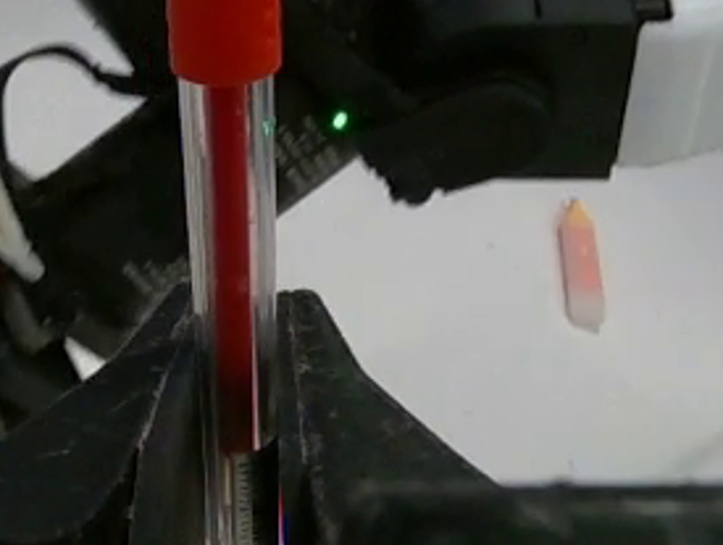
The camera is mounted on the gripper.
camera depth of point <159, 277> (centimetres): 31
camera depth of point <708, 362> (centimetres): 69
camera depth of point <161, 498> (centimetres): 9
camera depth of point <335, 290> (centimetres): 59
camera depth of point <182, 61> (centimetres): 9
